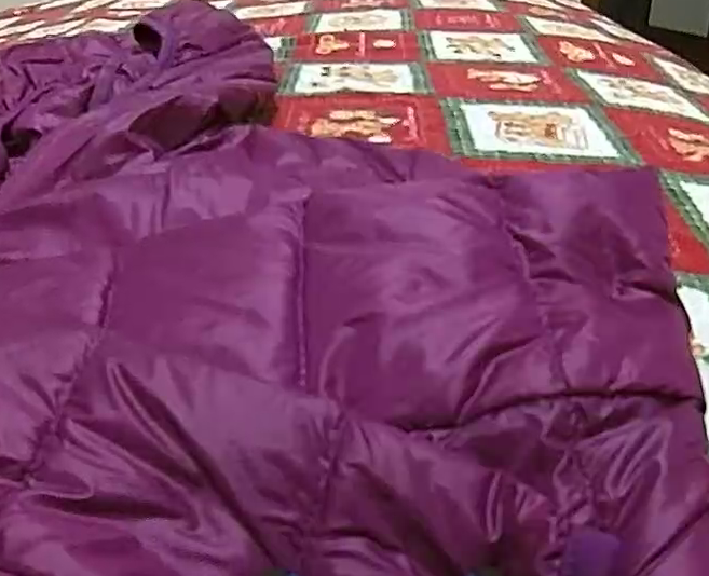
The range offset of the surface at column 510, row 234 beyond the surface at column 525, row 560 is 0.078 m.
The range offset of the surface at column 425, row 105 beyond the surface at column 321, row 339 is 0.210 m.
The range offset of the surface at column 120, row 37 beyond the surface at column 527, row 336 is 0.263 m.
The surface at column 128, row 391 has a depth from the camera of 0.143 m.
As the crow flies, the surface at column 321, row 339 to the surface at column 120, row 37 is 0.354 m.
